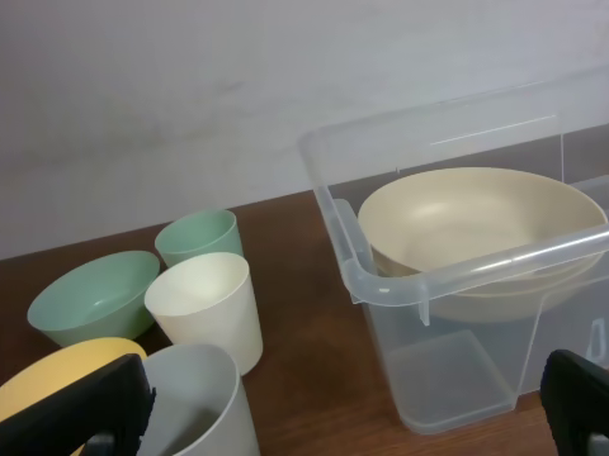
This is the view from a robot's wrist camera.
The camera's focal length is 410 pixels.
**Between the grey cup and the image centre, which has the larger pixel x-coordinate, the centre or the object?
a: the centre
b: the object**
a

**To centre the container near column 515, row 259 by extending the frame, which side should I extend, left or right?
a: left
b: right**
b

